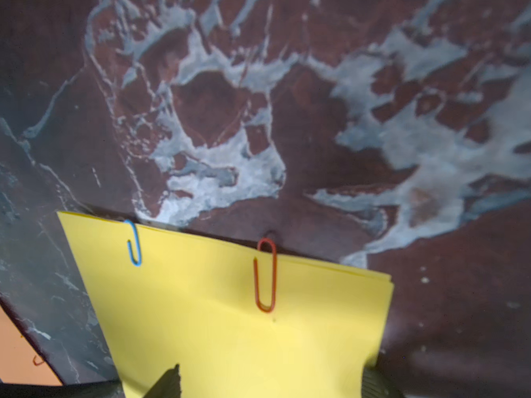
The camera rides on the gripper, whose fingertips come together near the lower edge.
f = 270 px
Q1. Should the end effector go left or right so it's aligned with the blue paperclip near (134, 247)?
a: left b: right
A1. a

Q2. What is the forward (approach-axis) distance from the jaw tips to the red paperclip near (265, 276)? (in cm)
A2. 1.7 cm

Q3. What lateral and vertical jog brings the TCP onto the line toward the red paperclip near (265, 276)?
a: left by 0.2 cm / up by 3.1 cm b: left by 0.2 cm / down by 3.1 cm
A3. a

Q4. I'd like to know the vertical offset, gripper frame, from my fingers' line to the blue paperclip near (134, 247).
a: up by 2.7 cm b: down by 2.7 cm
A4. a

